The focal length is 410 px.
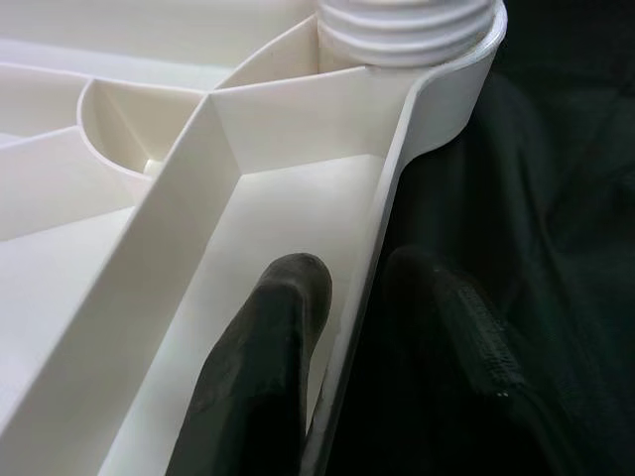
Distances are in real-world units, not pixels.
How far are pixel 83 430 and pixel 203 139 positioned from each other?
94 millimetres

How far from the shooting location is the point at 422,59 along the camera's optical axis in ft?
0.382

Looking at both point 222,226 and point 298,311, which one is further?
point 222,226

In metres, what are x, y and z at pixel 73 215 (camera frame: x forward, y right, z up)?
(0.156, -0.097, 0.010)

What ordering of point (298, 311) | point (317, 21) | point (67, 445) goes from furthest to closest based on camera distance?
point (317, 21), point (67, 445), point (298, 311)

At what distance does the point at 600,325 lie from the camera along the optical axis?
105 mm

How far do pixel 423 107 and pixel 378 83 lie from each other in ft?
0.052

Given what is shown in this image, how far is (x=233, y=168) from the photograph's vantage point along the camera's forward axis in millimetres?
160

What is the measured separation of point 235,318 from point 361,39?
0.295 feet

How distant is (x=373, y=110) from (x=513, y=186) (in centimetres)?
5.5

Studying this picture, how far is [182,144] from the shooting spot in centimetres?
12.8

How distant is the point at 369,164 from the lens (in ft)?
0.502

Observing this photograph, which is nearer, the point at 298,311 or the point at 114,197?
the point at 298,311

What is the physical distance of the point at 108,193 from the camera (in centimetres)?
14.8

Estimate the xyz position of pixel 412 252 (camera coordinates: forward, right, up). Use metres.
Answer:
(0.092, 0.021, -0.003)

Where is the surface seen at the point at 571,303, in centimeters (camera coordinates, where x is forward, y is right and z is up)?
(10.9, 6.8, -1.8)

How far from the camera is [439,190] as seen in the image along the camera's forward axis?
0.477 feet

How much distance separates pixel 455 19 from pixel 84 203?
0.142m

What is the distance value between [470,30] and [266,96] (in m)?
0.065

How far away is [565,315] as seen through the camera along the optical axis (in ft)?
0.353

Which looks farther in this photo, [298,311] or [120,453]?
[120,453]

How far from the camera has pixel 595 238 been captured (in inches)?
4.74

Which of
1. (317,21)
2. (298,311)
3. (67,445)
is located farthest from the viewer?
(317,21)
